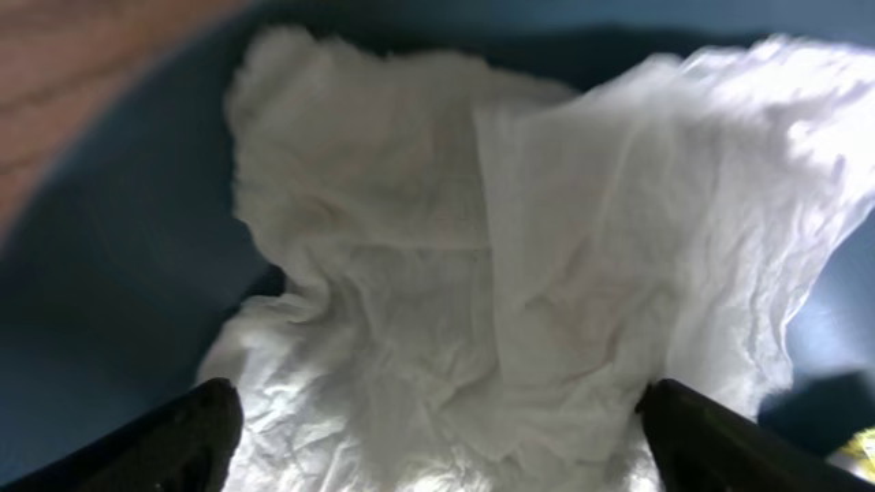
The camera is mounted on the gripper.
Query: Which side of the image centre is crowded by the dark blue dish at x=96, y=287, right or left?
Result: left
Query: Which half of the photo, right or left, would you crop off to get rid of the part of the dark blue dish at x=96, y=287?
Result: left
